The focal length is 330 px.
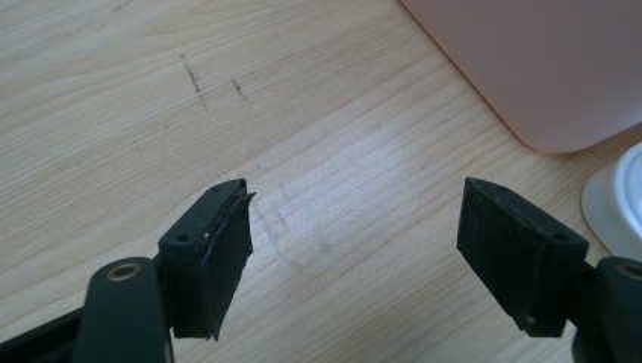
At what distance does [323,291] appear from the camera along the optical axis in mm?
154

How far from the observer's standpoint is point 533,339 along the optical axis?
0.14m

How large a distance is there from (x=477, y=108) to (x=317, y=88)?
0.290 feet

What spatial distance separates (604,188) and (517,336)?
76 millimetres

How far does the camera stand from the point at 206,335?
72 mm

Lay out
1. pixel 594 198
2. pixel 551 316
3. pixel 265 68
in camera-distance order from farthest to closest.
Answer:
pixel 265 68
pixel 594 198
pixel 551 316

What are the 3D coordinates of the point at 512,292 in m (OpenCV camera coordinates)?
(0.046, 0.027, 0.078)

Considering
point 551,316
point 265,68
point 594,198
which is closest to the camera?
point 551,316

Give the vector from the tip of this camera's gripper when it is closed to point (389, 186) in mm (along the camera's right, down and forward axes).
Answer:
(25, -5, 53)

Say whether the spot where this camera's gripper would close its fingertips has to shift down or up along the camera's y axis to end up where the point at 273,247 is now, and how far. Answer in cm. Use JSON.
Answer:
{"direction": "down", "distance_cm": 2.4}

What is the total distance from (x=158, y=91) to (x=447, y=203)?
0.17m

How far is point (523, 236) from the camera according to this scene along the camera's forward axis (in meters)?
0.07

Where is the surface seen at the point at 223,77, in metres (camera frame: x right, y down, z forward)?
(-0.056, -0.060, 0.188)

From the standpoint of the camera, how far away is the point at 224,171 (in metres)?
0.17

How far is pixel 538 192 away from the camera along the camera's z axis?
6.46 inches

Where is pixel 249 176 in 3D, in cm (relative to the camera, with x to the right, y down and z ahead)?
(-3.7, -0.3, 17.1)

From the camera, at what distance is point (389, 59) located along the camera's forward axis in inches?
7.41

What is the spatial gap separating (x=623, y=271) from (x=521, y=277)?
1.8 centimetres

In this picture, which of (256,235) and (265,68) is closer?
(256,235)

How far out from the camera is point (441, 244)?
0.16 m

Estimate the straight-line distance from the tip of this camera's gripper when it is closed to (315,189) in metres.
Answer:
0.06

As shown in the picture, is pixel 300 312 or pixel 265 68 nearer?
pixel 300 312

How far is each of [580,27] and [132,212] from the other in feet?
0.69

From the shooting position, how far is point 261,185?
0.555 feet

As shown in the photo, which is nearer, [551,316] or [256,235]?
[551,316]

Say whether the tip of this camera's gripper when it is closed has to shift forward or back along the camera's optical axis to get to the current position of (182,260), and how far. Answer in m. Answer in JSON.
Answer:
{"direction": "back", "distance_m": 0.046}

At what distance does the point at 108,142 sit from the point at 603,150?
263 mm
